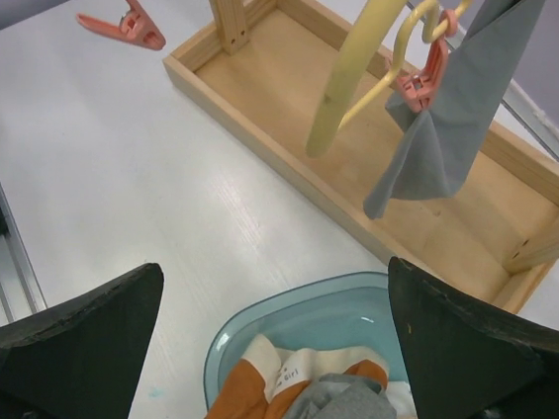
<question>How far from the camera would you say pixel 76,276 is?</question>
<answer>roughly 51.2 cm</answer>
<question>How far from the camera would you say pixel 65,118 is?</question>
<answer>roughly 60.2 cm</answer>
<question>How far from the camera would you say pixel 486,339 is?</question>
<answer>roughly 7.3 cm</answer>
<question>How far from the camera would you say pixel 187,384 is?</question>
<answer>roughly 45.9 cm</answer>
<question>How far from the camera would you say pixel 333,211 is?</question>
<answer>roughly 50.2 cm</answer>
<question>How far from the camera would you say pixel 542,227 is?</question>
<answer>roughly 50.3 cm</answer>
